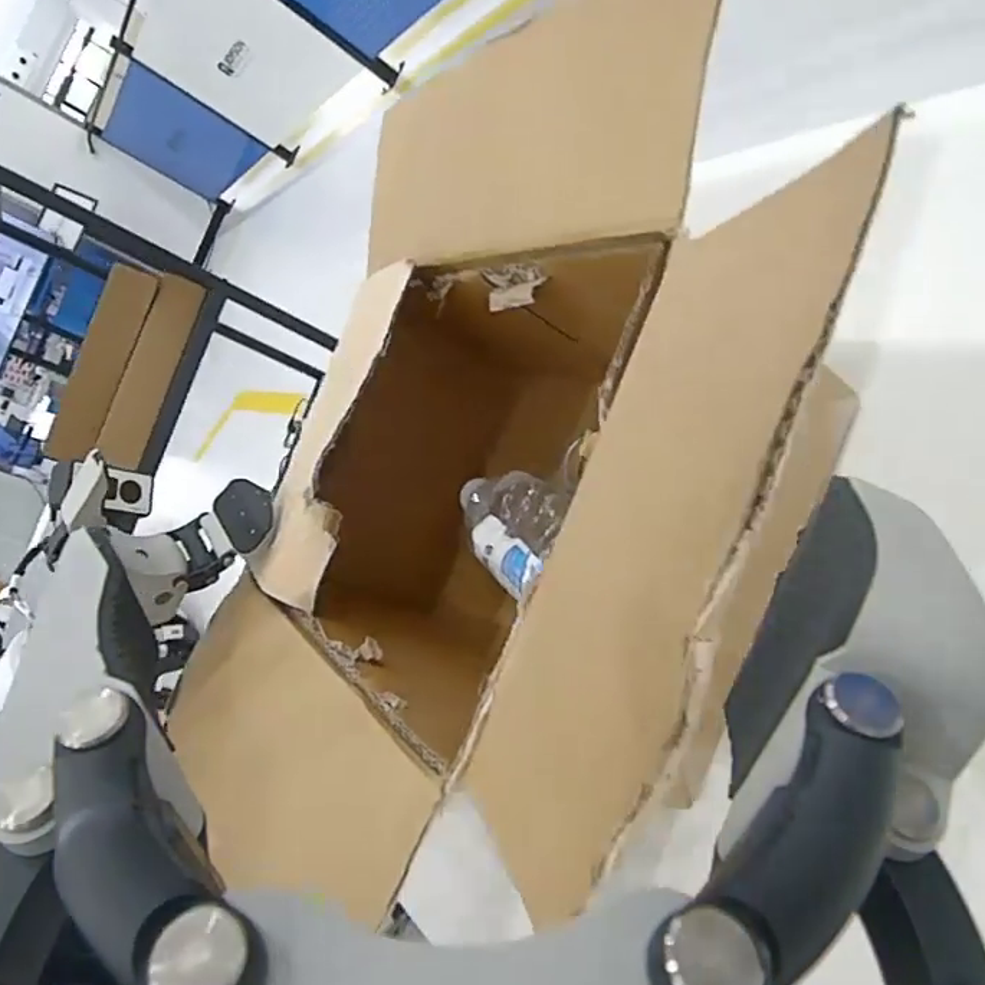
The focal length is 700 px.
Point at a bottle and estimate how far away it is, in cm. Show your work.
Position in the image: (512, 516)
Opposite edges: (486, 566), (524, 473)
Apparent size = sqrt((524 - 486)^2 + (566 - 473)^2) = 100 px
Physical size ≈ 6.7 cm
Distance from the camera = focal length * physical size / apparent size = 700 * 6.7 / 100 = 46.9 cm
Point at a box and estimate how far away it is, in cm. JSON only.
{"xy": [538, 305], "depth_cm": 42.0}
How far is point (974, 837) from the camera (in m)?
0.26
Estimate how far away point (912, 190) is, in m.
0.36
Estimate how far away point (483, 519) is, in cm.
48.0
